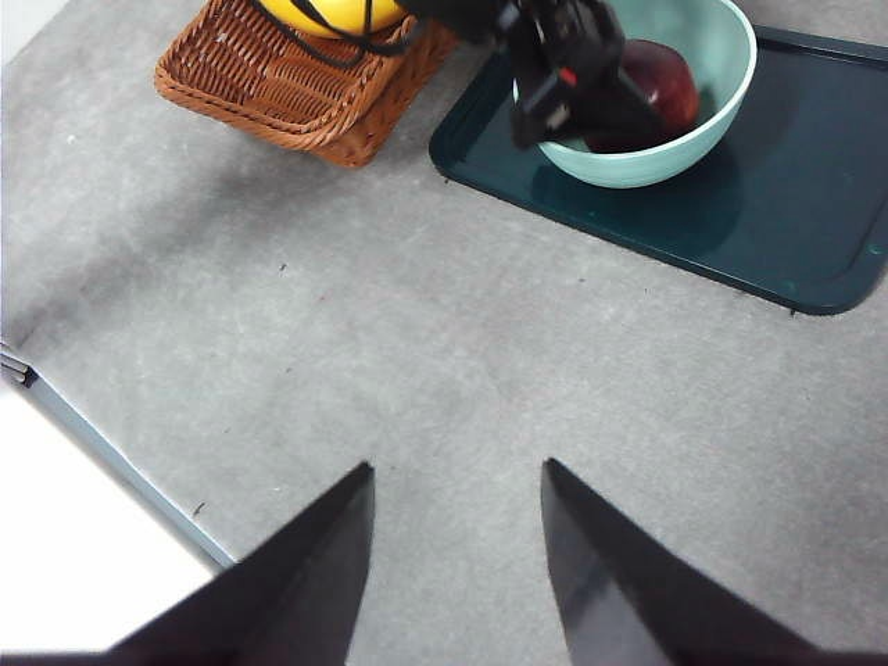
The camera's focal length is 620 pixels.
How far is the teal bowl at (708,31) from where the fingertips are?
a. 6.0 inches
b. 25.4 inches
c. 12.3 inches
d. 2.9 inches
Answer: c. 12.3 inches
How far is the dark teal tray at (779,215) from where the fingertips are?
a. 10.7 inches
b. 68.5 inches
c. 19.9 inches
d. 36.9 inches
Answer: a. 10.7 inches
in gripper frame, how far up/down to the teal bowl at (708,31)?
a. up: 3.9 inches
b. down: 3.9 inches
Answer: a. up: 3.9 inches
